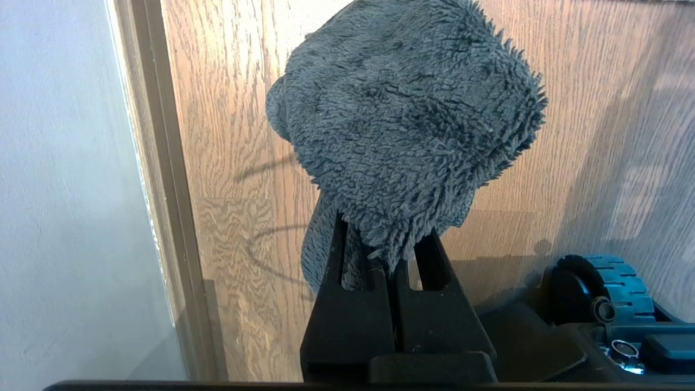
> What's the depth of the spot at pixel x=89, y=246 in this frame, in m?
0.336 meters
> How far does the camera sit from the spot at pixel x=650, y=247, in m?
0.539 meters
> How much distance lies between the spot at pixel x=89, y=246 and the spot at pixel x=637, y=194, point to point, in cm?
68.5 centimeters
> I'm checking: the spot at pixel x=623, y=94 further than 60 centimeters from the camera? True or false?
false
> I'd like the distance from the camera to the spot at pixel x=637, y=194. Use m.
0.503 meters
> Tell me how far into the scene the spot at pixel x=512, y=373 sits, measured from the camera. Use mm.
382 millimeters
